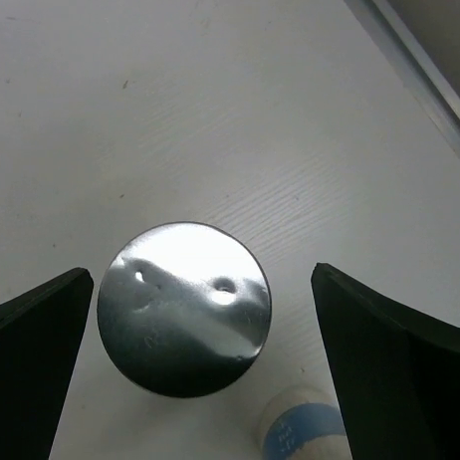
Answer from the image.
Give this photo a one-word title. Reaching
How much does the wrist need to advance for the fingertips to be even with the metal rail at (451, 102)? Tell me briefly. Around 0.182 meters forward.
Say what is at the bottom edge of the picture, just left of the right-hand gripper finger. A pale, rounded object with a blue band
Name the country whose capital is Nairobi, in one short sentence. Nairobi is the capital of Kenya.
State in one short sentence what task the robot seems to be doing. The gripper seems to be lining up to grasp a shiny, round silver object.
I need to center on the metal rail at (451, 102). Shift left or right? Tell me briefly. Confirmed: right.
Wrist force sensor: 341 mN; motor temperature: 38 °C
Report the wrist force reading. 341 mN
